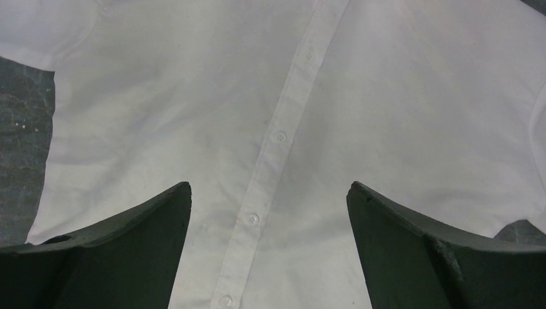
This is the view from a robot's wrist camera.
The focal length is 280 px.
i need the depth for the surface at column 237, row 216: 27.4 centimeters
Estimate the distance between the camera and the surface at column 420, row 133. 26.9 centimeters
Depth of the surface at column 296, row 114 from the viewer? 26.7 centimeters
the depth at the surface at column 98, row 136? 27.8 centimeters
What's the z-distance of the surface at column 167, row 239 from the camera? 11.3 centimeters
